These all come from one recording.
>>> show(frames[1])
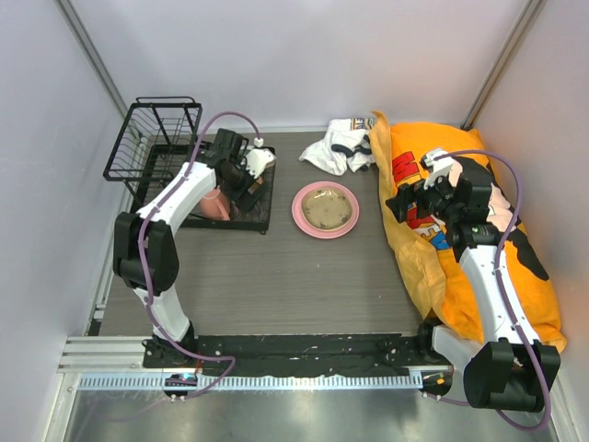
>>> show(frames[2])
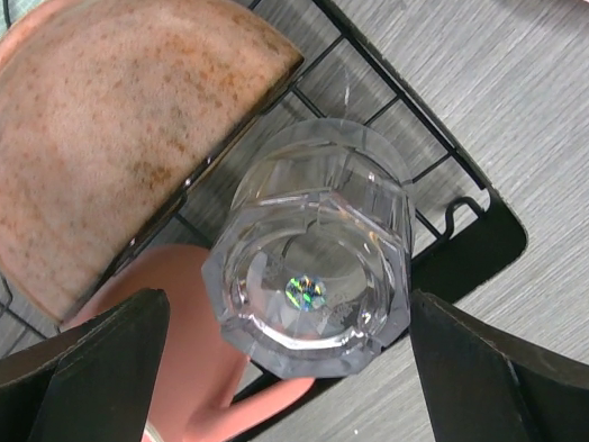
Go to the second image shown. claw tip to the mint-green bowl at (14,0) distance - 7 inches.
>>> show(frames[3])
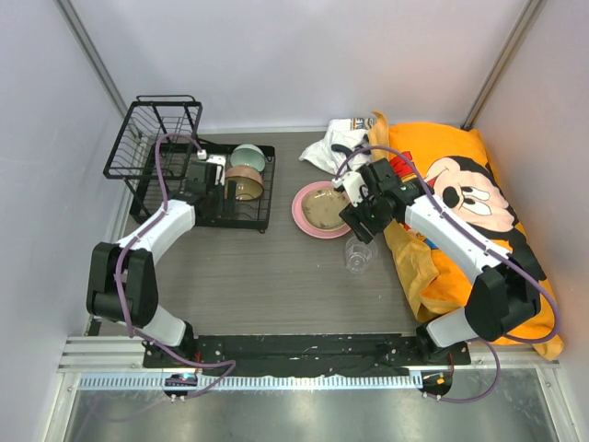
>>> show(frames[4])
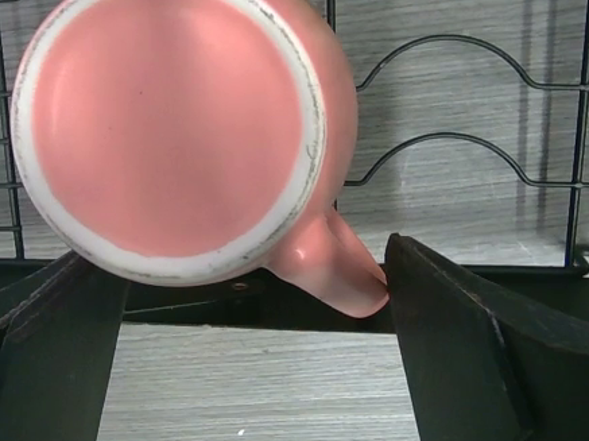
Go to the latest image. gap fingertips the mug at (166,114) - 3 inches.
